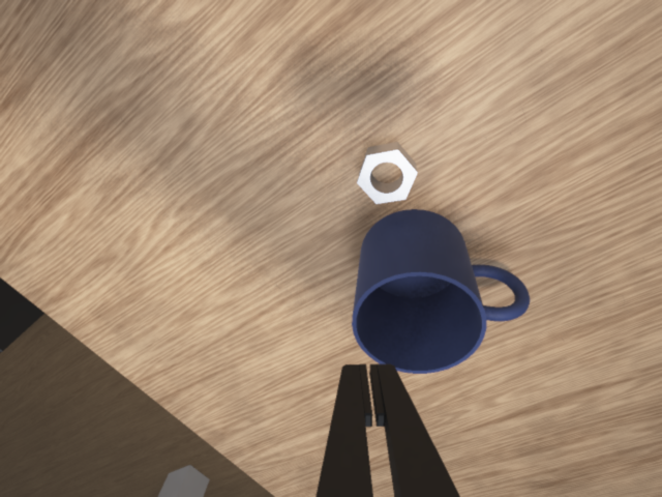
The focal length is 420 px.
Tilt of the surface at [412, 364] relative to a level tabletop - 89 deg
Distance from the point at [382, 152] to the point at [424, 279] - 13 cm
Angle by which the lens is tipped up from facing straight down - 32 deg
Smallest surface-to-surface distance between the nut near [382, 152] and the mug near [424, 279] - 2 cm
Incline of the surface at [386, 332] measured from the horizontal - 90 deg
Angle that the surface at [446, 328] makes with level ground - 90 deg
